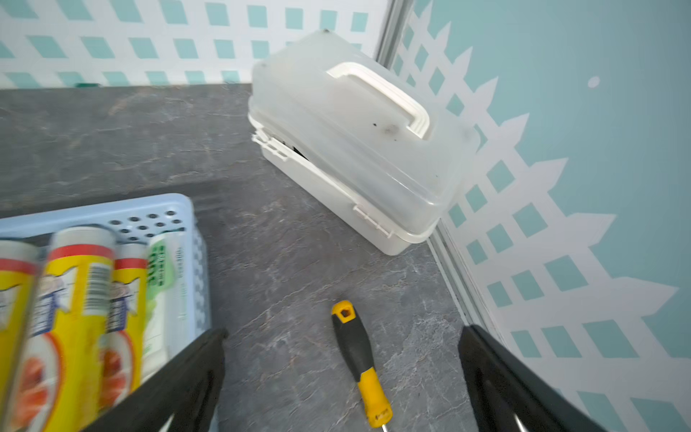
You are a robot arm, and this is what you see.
<question>If the arm reached for the image centre instead of the basket seen at (112, 209), which way would it be off from the basket seen at (112, 209), left or right?
(A) left
(B) right</question>
<answer>(B) right</answer>
<question>If this photo were placed immediately to the left of another photo, would the basket seen at (112, 209) be closer to the join than to this photo's outer edge?
(A) no
(B) yes</question>
<answer>(A) no</answer>
